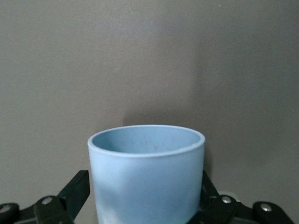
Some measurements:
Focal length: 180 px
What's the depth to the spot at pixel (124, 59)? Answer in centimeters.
16.8 centimetres from the camera.
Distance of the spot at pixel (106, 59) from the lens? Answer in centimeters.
It's 16.9 centimetres away.
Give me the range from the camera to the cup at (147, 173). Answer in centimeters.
Maybe 9.8 centimetres.
